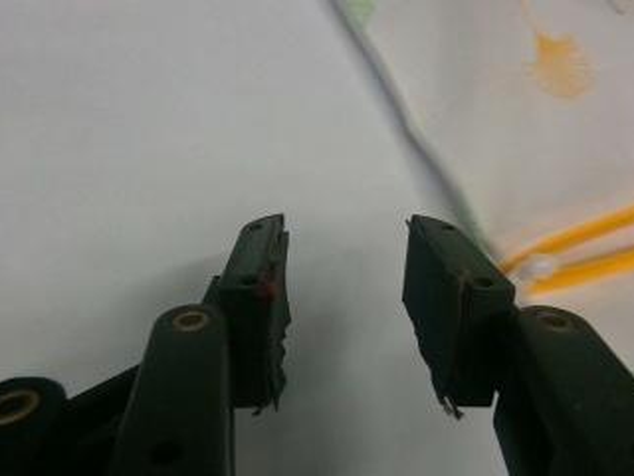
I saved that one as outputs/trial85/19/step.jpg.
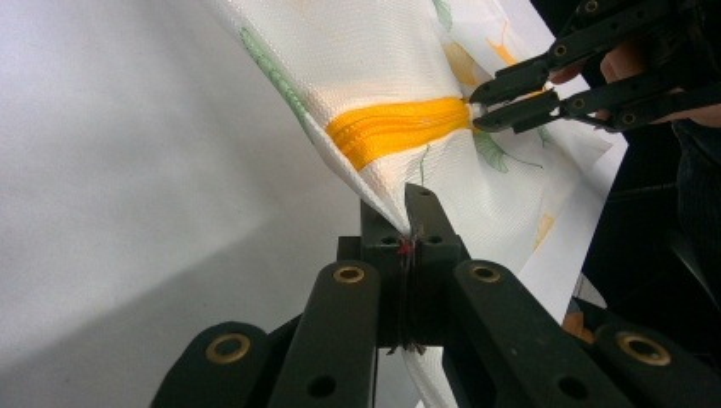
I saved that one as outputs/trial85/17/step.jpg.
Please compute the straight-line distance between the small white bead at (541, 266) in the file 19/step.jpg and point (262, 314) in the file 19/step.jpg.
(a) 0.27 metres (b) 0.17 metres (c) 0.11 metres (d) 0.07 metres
(c)
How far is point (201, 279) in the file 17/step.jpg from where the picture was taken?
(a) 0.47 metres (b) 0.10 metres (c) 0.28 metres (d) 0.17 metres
(b)
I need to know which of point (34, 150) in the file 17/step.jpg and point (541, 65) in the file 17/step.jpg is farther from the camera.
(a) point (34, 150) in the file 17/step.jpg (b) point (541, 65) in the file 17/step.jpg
(b)
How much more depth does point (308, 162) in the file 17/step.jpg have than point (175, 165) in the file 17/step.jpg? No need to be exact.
0.03 metres.
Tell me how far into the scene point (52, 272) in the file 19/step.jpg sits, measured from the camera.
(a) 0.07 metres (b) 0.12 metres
(b)
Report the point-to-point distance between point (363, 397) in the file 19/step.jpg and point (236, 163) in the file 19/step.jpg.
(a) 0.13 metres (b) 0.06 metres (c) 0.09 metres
(c)
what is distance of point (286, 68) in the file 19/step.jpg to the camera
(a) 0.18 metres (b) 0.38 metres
(a)
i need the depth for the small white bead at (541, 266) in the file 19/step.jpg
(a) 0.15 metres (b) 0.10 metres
(a)
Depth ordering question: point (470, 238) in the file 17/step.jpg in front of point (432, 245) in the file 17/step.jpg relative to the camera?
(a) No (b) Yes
(a)
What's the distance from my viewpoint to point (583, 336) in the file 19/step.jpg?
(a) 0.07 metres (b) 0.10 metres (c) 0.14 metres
(a)
